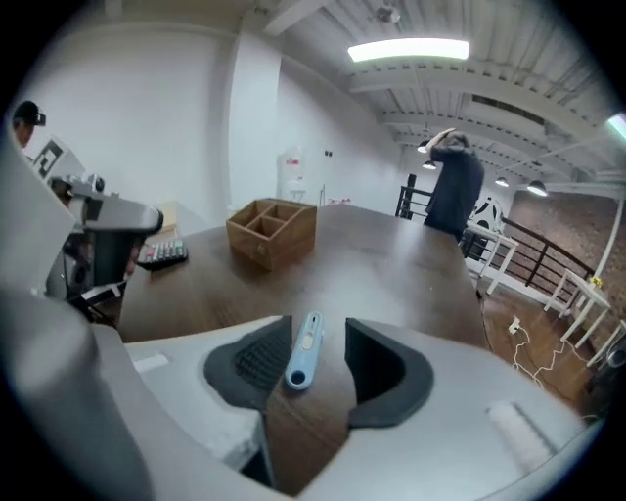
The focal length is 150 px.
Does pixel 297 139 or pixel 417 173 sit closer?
pixel 297 139

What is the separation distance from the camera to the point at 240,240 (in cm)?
32.6

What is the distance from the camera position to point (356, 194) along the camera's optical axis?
3.074m

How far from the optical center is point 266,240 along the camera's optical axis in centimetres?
26.8

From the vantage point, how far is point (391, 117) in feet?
8.126

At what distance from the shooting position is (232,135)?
40.38 inches

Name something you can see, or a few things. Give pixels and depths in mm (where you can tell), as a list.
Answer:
- table (390, 264): 353 mm
- utility knife (303, 349)

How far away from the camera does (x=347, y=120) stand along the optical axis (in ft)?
6.900

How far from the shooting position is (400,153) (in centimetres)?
373.4

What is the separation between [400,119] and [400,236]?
368.6 centimetres

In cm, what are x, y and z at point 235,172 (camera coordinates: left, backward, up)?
(74.5, -120.7, 70.2)

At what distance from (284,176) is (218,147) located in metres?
0.796

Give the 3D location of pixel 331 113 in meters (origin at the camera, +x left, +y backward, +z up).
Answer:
(-0.260, -1.837, 2.084)

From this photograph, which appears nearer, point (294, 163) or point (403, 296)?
point (403, 296)

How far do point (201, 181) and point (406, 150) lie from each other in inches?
202.06

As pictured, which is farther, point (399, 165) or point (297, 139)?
point (399, 165)

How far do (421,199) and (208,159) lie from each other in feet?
14.494

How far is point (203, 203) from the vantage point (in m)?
1.251
